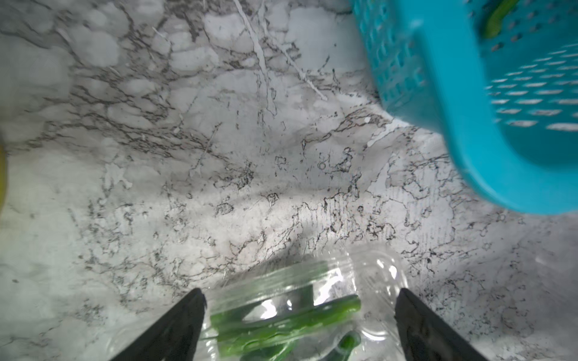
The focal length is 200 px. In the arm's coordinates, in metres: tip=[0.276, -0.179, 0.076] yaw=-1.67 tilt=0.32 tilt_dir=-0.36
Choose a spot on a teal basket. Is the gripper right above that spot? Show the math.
Teal basket: pixel (450, 97)
Where the gripper would land: (286, 235)
Gap right in the picture ≈ 0.038 m
Gap up in the picture ≈ 0.077 m
Picture right, in the arm's axes = (cos(yaw), sin(yaw)) = (cos(-1.67), sin(-1.67)) = (-0.099, -0.995)
Picture up, in the arm's axes = (-sin(yaw), cos(yaw)) = (0.995, -0.099)
Move = gap right × picture right + gap up × picture up = 0.038 × (-0.099, -0.995) + 0.077 × (0.995, -0.099) = (0.073, -0.045) m
Target = tip + move = (0.276, -0.179) + (0.073, -0.045) = (0.349, -0.224) m
Distance to move = √(0.073² + (-0.045)²) = 0.086 m
Lined up (within 0.02 m)? 0.086 ≥ 0.02, so no
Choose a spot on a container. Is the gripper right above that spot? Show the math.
Container: pixel (360, 273)
Where the gripper would land: (286, 235)
Gap right in the picture ≈ 0.062 m
Gap up in the picture ≈ -0.034 m
Picture right, in the arm's axes = (cos(yaw), sin(yaw)) = (cos(-1.67), sin(-1.67)) = (-0.099, -0.995)
Picture up, in the arm's axes = (-sin(yaw), cos(yaw)) = (0.995, -0.099)
Move = gap right × picture right + gap up × picture up = 0.062 × (-0.099, -0.995) + (-0.034) × (0.995, -0.099) = (-0.040, -0.058) m
Target = tip + move = (0.276, -0.179) + (-0.040, -0.058) = (0.236, -0.237) m
Distance to move = √((-0.040)² + (-0.058)²) = 0.070 m
Lined up (within 0.02 m)? 0.070 ≥ 0.02, so no
